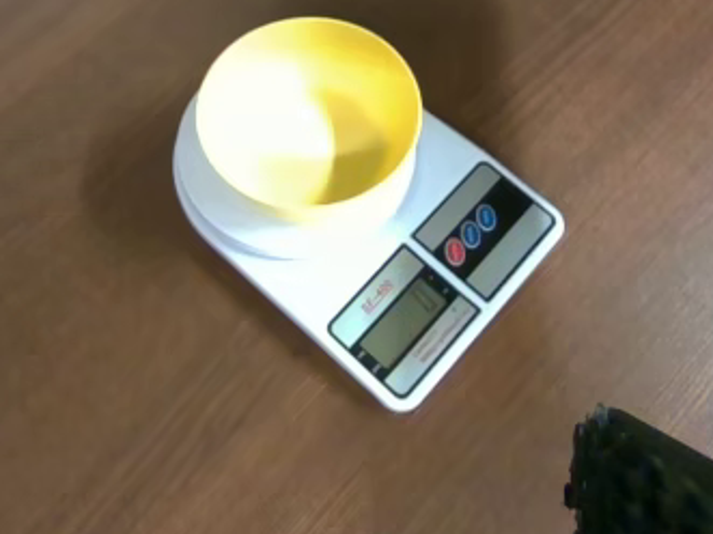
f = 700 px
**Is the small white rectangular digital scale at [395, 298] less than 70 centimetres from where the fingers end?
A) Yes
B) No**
A

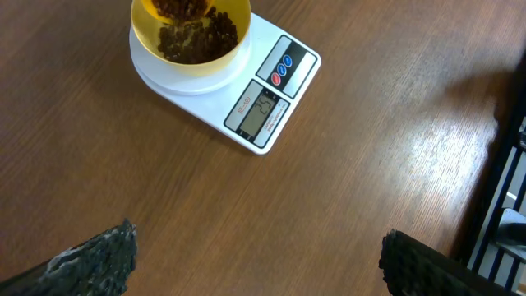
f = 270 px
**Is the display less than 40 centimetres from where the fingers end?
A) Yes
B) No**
A

